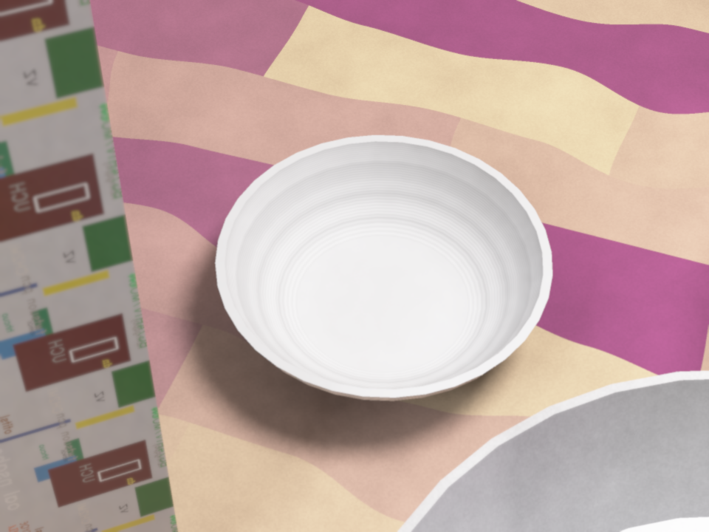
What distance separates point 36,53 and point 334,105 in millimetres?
310

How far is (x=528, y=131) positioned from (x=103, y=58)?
170mm

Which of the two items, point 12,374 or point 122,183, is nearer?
point 12,374

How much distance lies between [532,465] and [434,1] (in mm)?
245

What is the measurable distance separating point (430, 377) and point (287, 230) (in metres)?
0.077

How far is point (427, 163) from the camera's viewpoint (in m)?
0.553

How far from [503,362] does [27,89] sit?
0.259 metres

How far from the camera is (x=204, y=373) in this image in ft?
1.717

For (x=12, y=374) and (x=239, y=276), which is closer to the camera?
(x=12, y=374)

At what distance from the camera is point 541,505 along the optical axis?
0.467 m

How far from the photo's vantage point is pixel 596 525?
1.570ft

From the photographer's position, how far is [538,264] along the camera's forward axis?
520mm

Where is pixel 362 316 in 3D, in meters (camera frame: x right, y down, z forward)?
(0.003, 0.017, 0.534)

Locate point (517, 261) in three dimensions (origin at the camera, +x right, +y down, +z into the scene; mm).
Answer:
(55, -1, 532)

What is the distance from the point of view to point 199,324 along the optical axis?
0.536 metres

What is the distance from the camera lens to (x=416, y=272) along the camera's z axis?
54.6 cm

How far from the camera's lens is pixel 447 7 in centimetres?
63.7

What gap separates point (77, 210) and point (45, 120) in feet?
0.094

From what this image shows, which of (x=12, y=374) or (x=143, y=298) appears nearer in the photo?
(x=12, y=374)

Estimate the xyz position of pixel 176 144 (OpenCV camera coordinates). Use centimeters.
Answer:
(-6.7, -4.6, 58.9)

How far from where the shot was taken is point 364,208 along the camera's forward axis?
557 millimetres

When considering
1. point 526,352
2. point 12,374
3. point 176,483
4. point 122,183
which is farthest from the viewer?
point 122,183

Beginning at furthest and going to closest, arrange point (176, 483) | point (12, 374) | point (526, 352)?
point (526, 352) > point (176, 483) > point (12, 374)
